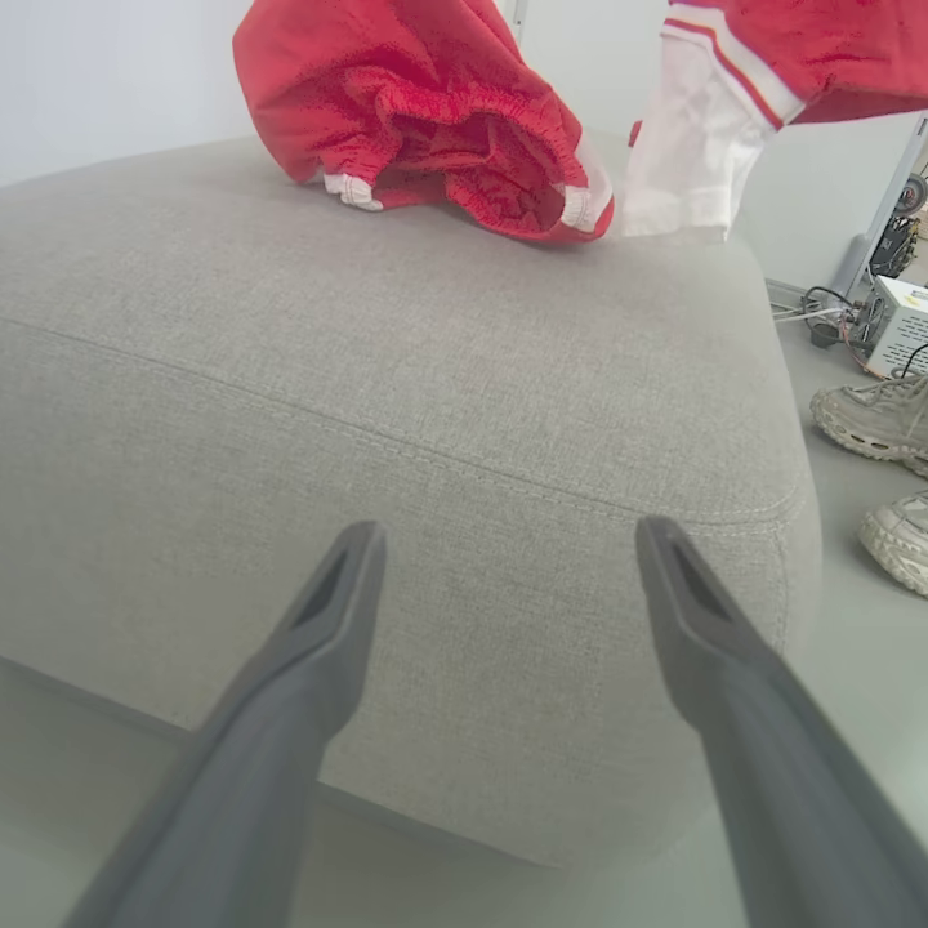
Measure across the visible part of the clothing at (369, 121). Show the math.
True size ~ 18.6 cm
Edge pixels: (253, 121), (576, 121)
Size in the image = 576 - 253 = 323 px
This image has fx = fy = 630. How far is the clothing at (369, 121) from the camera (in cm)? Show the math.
Depth = focal length * true size / size in the image = 630 * 18.6 / 323 = 36.3 cm
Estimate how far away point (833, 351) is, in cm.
140.3
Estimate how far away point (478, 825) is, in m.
0.335
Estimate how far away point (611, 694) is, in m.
0.268
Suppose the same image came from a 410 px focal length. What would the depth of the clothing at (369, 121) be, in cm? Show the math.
Depth = focal length * true size / size in the image = 410 * 18.6 / 323 = 23.6 cm
